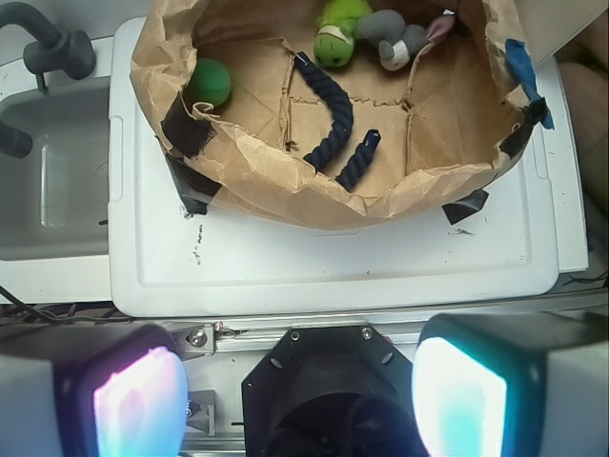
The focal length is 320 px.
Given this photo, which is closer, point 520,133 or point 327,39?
point 520,133

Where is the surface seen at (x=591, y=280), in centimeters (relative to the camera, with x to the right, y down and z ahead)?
(29.4, 4.6, 27.7)

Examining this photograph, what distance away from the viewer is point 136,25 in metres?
0.30

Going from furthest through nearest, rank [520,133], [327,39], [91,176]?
[91,176] > [327,39] > [520,133]

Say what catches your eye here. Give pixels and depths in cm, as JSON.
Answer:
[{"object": "green ball", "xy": [207, 83], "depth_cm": 24.7}, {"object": "sink", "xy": [49, 180], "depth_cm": 38.1}, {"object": "white lid", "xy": [334, 267], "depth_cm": 27.9}, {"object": "dark faucet", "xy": [43, 43], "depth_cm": 27.1}]

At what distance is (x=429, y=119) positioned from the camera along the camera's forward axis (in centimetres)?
27.4

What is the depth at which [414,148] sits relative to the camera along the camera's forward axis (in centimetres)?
27.2

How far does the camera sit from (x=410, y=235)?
279 millimetres

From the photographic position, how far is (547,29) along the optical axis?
23.9 cm

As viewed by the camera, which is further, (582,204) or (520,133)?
(582,204)

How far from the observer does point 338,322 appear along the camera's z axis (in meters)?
0.27

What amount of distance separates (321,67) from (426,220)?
169 millimetres

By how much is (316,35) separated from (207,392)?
339mm

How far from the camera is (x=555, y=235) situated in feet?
0.91

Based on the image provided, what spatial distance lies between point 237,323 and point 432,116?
9.93 inches

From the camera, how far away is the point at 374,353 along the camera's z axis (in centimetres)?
24.3

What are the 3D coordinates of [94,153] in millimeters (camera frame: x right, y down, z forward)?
(-241, -98, 376)

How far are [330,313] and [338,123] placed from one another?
162mm
